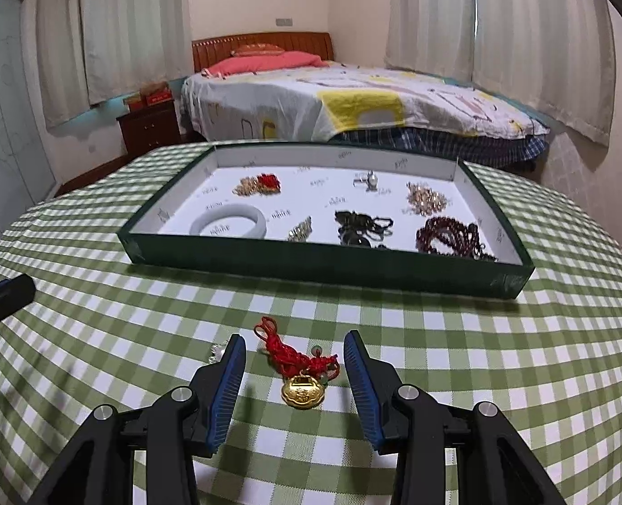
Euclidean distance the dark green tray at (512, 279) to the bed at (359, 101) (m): 0.486
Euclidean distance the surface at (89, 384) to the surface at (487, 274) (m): 0.279
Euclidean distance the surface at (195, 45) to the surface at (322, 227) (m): 2.476
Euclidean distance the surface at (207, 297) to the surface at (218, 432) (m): 0.130
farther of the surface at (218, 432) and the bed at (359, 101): bed at (359, 101)
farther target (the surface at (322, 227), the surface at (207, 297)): surface at (322, 227)
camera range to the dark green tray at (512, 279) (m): 0.161
